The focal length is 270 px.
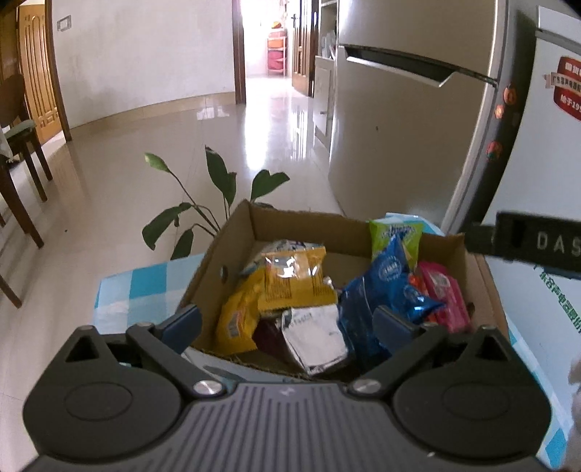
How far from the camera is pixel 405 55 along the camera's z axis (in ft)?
1.340

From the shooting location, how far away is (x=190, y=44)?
5.411ft

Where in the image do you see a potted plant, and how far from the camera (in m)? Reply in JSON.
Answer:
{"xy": [214, 181], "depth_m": 0.617}

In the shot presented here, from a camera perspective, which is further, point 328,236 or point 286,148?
point 286,148

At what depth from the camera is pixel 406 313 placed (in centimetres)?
16.0

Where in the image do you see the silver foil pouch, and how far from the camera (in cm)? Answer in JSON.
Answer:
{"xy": [316, 337], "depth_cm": 21.2}

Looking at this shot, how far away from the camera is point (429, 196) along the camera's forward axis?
1.531 feet

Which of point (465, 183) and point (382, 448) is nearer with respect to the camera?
point (382, 448)

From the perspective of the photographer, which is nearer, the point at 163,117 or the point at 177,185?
the point at 177,185

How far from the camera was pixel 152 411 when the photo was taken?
4.6 cm

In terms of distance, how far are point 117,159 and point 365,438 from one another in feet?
5.740

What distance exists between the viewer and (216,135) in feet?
5.062

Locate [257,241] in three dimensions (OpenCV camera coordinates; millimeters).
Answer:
(-40, -2, 356)

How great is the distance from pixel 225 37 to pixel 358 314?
7.701 feet

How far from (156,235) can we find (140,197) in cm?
61.7

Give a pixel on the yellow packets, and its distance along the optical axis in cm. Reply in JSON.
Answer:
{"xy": [290, 279], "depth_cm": 23.2}

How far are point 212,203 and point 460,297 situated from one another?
91.8 centimetres

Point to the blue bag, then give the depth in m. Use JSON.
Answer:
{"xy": [384, 286], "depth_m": 0.176}

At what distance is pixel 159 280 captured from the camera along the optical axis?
12.81 inches

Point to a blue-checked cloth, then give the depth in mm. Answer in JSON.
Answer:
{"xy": [145, 286], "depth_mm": 317}

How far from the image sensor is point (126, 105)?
5.998ft

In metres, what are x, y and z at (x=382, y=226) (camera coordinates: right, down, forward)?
(0.107, -0.020, 0.292)

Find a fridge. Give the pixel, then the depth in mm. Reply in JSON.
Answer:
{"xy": [417, 120], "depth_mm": 441}
